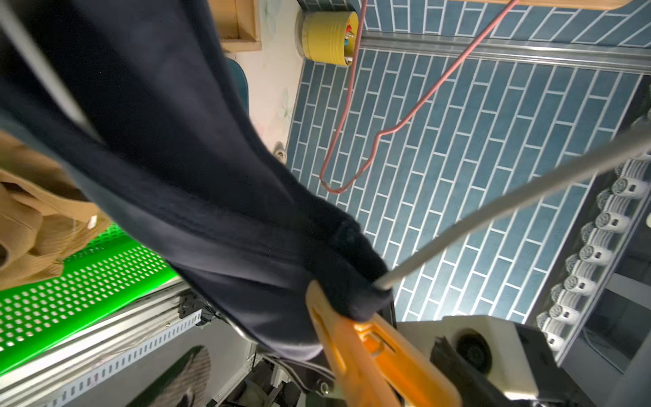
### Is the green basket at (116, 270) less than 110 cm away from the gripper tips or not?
Yep

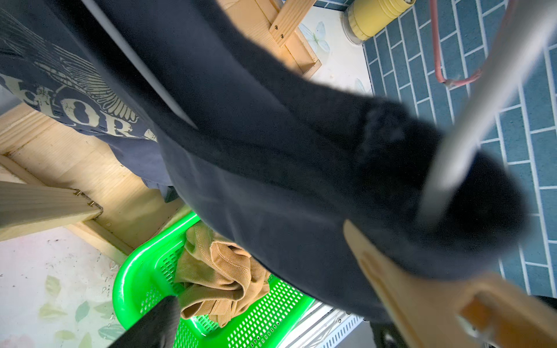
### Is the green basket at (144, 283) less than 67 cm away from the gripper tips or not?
Yep

